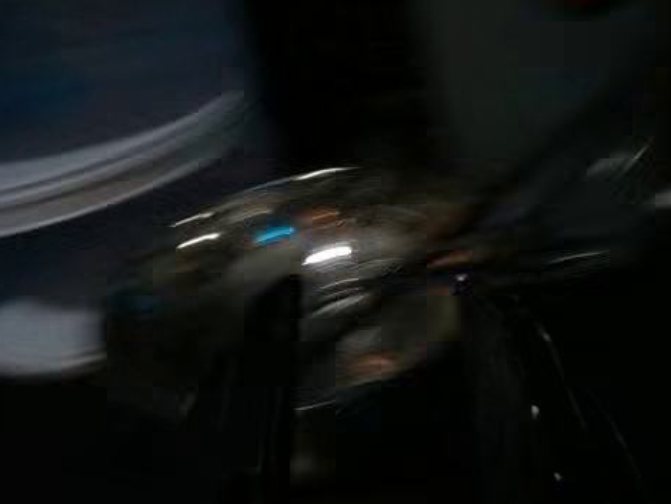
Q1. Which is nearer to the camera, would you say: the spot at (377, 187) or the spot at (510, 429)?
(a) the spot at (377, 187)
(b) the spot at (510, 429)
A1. b

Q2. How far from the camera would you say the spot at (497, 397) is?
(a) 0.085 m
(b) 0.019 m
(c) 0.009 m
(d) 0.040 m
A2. a

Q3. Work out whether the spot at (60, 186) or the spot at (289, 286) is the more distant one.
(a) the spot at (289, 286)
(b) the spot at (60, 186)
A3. b

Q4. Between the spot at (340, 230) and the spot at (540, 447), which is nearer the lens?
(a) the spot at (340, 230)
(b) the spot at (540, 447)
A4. b

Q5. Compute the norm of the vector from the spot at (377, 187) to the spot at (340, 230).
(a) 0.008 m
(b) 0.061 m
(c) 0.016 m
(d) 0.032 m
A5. d

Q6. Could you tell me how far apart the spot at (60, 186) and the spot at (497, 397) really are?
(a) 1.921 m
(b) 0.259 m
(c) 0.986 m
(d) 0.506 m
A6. b

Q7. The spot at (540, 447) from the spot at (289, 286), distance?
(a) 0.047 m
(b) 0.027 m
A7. a

